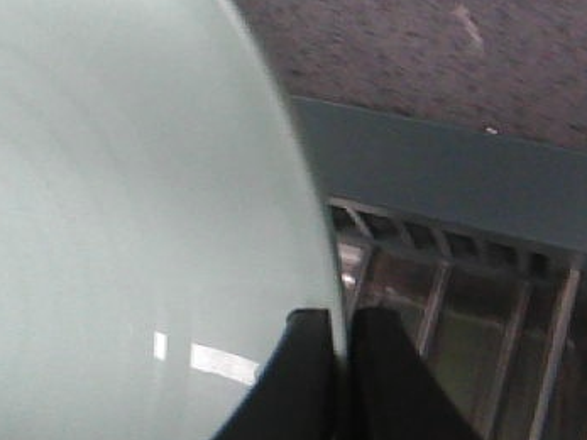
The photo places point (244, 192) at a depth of 13.7cm.
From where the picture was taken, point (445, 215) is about 29.9cm away.
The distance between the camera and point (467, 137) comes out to 30.0cm.
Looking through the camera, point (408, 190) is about 30.5cm away.
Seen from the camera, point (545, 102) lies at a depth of 30.2cm.
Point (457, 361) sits 30.0cm from the camera.
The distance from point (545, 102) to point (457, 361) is 10.0cm.
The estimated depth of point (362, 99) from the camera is 32.3cm.
